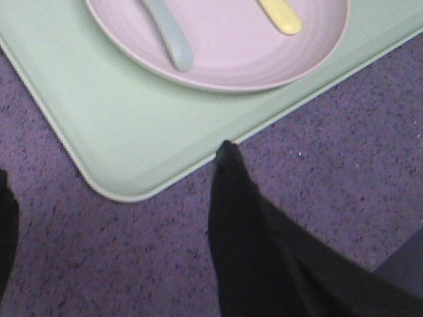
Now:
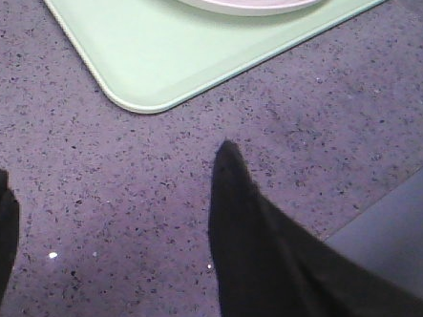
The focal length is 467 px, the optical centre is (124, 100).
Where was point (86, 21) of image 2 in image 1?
[64, 95]
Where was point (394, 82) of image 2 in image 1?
[374, 155]
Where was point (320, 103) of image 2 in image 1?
[302, 181]
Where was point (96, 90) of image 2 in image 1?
[77, 174]
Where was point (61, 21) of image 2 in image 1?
[38, 100]
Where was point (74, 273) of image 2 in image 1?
out of view
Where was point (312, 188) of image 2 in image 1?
hidden
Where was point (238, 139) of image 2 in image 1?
hidden
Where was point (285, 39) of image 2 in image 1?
[267, 111]
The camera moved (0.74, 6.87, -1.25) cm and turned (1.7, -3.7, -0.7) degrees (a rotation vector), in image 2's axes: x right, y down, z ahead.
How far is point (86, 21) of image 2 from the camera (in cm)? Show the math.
Match in image 1: (64, 95)
Lens distortion: small
With the camera's turn undone = (64, 95) rotated by (-1.7, 3.7, 0.7) degrees = (94, 108)
Parallax in y = 108 - 21 = 87 px
Pixels from centre = 108 - 100 = 8 px
Depth = (focal length · move down - pixels from centre · move ahead) / parallax = (467 · 6.87 - 8 · (-1.25)) / 87 = (3208.29 - (-10)) / 87 = 3218.29 / 87 = 37.0 cm
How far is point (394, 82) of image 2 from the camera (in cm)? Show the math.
Match in image 1: (374, 155)
Lens distortion: small
With the camera's turn undone = (374, 155) rotated by (-1.7, 3.7, 0.7) degrees = (415, 175)
Parallax in y = 175 - 82 = 93 px
Pixels from centre = 175 - 100 = 75 px
Depth = (focal length · move down - pixels from centre · move ahead) / parallax = (467 · 6.87 - 75 · (-1.25)) / 93 = (3208.29 - (-93.75)) / 93 = 3302.04 / 93 = 35.5 cm
